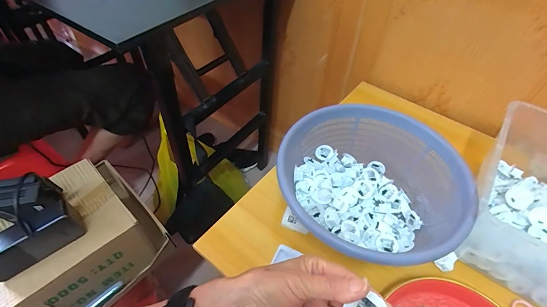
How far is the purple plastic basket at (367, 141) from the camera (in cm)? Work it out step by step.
Endpoints: (279, 186), (476, 186)
Real size ≈ 33.3 cm
Apparent size = 476 - 279 = 197 px
Focal length ≈ 290 px
Depth = focal length · real size / apparent size = 290 · 33.3 / 197 = 49.0 cm
